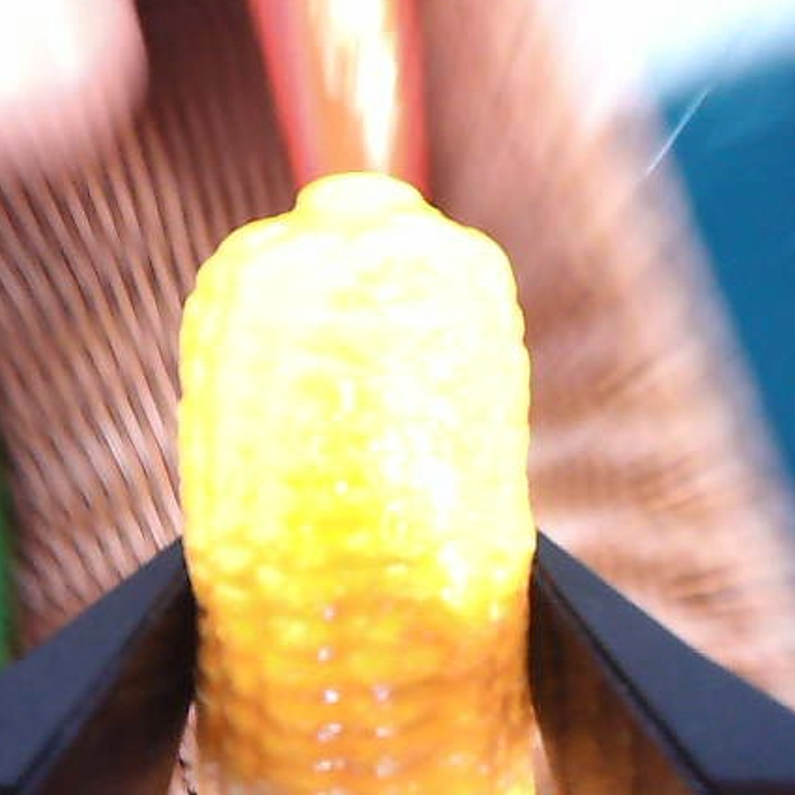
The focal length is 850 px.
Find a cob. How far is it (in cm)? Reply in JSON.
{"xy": [358, 517], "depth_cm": 8.6}
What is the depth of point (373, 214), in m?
0.097
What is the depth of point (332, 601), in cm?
8.6
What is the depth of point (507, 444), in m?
0.096
